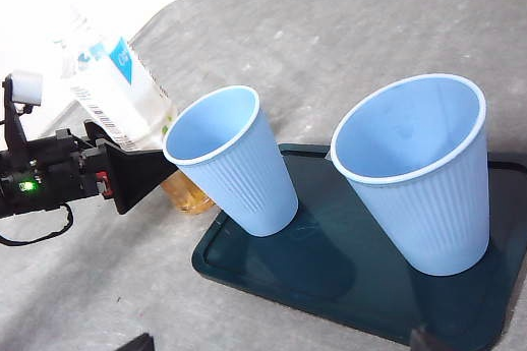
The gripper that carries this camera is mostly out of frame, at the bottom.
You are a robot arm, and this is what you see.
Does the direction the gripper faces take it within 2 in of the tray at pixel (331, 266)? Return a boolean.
False

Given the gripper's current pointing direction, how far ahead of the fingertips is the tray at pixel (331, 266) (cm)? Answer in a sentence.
Only counting the approach direction, the tray at pixel (331, 266) is forward of the fingertip plane by 21 cm.

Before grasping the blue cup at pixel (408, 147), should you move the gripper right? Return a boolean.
True

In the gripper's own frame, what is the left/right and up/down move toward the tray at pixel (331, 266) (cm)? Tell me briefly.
Go 4 cm right and 8 cm down.

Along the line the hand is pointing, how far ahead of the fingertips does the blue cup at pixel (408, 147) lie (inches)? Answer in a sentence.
The remaining forward travel before the fingers are even with the blue cup at pixel (408, 147) is 7 in.

